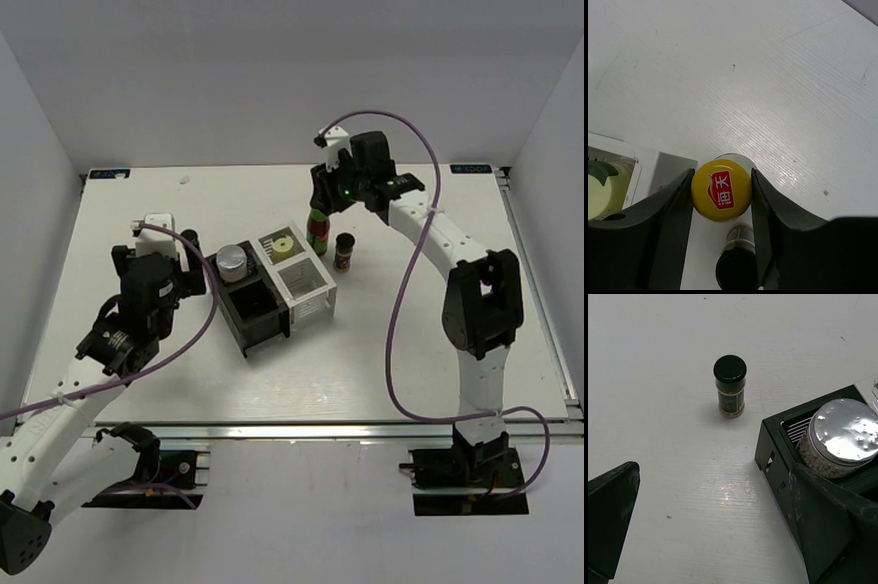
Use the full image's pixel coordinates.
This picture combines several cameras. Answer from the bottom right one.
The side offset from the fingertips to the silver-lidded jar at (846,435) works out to 10.4 centimeters right.
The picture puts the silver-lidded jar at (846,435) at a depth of 21.7 centimeters.
